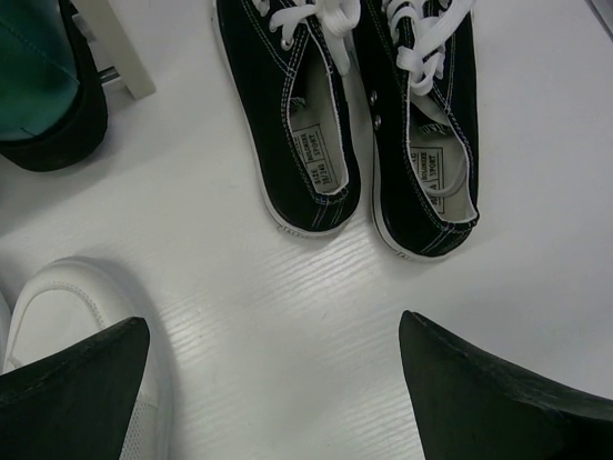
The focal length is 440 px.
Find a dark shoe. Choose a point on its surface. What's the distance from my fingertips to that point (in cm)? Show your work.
Where the fingertips would meet: pixel (272, 326), depth ≈ 14.9 cm
Dark shoe: pixel (416, 71), depth ≈ 22.7 cm
Forward = object depth - fingertip depth = 22.7 - 14.9 = 7.8 cm
Right of the fingertips ≈ 7.3 cm
Down from the fingertips ≈ -12.3 cm
Straight-line distance = √(forward² + right² + down²) = √(7.8² + 7.3² + (-12.3)²) = 16.3 cm
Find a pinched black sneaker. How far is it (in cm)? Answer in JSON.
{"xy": [287, 58], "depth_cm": 24.6}
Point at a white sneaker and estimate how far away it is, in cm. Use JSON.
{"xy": [71, 300], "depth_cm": 25.6}
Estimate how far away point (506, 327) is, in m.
0.29
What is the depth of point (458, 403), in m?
0.10
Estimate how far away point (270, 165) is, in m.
0.27
